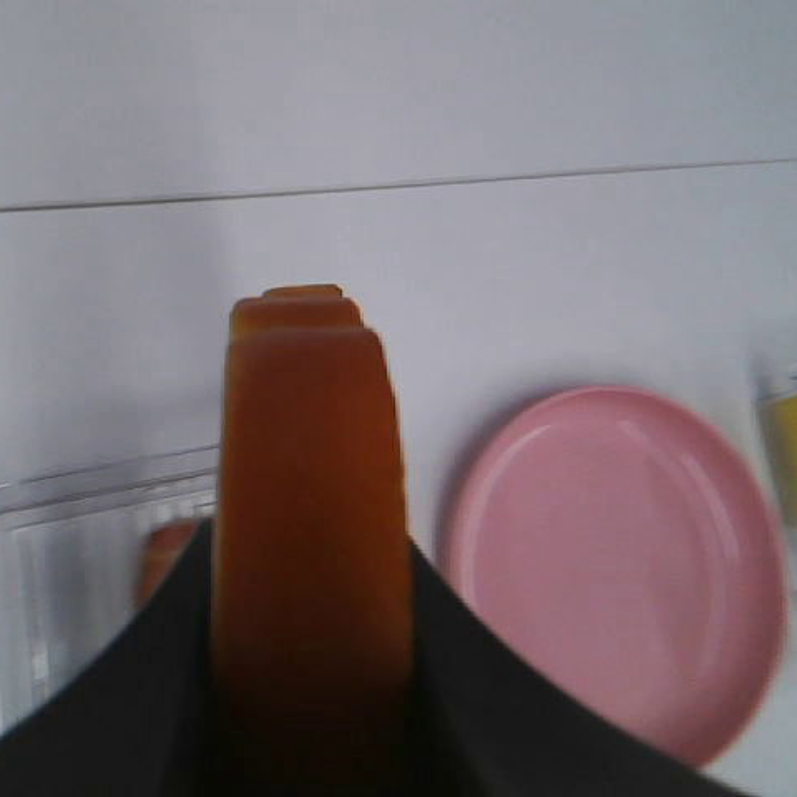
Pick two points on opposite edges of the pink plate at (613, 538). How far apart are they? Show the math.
True size ≈ 20.0 cm
Opposite edges: (483, 455), (778, 651)
Apparent size = √((778 − 483)² + (651 − 455)²) = 354 px
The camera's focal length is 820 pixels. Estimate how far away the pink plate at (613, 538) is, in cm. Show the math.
Depth = focal length × true size ÷ apparent size = 820 × 20.0 ÷ 354 = 46.3 cm
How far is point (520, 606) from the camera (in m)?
0.446
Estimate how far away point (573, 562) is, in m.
0.461
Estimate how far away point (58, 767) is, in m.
0.063
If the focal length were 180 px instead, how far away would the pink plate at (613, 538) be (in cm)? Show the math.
Depth = focal length × true size ÷ apparent size = 180 × 20.0 ÷ 354 = 10.2 cm
